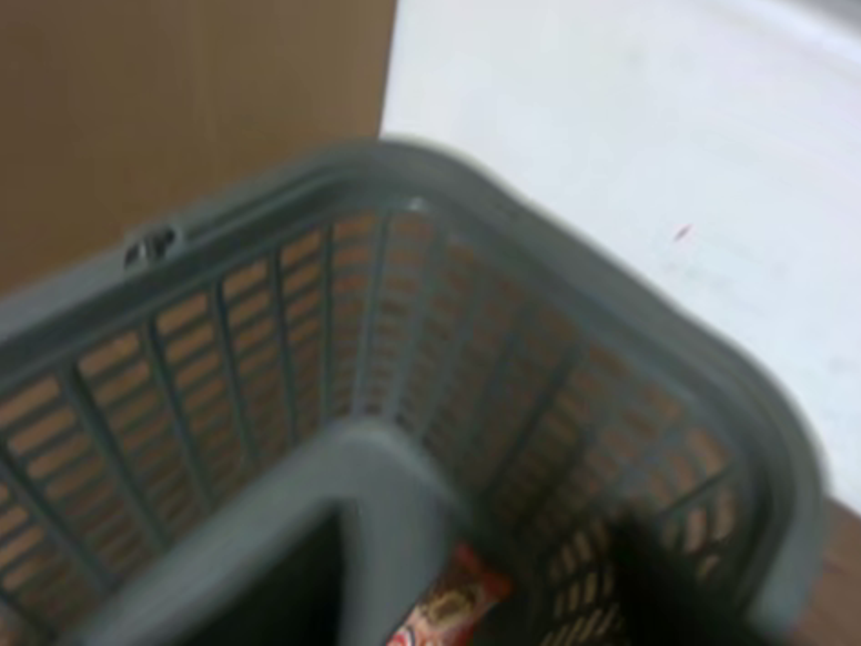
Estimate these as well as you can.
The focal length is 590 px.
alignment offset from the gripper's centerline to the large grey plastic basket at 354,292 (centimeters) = left: 8.0, down: 8.0
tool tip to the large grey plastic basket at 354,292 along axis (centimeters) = 28.0
